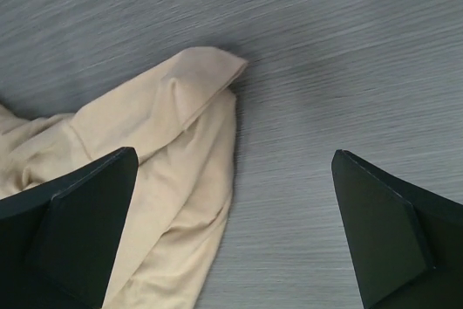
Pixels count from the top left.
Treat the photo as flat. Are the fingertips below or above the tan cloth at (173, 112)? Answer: below
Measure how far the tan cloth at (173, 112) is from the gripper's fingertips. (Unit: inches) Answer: 4.2in
